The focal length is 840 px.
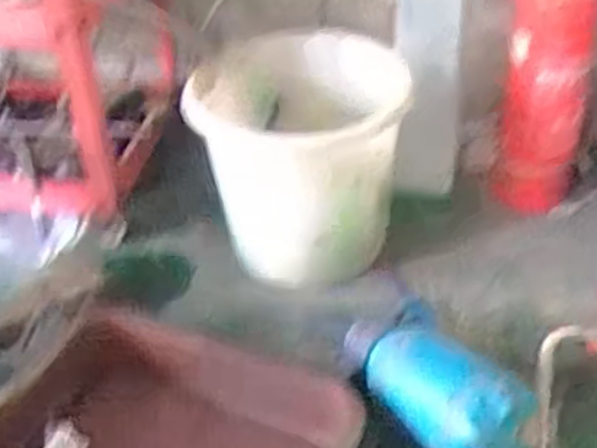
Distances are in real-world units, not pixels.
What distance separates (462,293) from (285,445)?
367 millimetres

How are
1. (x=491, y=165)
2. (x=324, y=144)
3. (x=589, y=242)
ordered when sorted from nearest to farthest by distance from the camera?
(x=324, y=144)
(x=589, y=242)
(x=491, y=165)

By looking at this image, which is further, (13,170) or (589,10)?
(13,170)

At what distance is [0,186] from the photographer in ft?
4.48

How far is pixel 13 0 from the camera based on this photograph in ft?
3.72

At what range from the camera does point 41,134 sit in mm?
1368

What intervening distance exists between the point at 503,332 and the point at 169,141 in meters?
0.58

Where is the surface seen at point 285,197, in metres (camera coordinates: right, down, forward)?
(-0.019, -0.040, 1.233)

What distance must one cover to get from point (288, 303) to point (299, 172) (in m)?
0.22

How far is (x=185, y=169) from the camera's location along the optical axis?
4.181ft

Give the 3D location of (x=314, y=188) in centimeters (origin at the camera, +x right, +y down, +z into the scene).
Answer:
(2.3, -5.1, 120.7)

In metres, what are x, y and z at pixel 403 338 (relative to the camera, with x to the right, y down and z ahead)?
(0.140, 0.152, 1.116)

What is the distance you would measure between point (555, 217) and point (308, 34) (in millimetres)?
525

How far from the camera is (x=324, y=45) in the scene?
1356mm

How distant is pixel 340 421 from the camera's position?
3.649ft

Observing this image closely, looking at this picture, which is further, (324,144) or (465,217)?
(465,217)

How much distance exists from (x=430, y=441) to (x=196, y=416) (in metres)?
0.36

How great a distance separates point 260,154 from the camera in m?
1.20

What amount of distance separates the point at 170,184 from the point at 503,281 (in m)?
0.55

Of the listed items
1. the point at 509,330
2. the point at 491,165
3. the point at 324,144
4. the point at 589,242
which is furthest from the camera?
the point at 491,165

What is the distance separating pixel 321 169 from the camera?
46.31 inches

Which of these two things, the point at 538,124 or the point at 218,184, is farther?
the point at 538,124

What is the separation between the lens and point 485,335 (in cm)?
126.9
